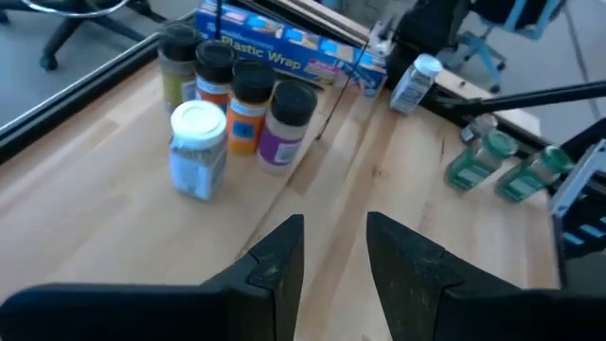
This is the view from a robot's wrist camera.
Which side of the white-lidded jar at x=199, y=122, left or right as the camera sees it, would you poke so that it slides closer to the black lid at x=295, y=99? Left
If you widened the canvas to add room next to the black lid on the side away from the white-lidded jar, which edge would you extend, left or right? Right
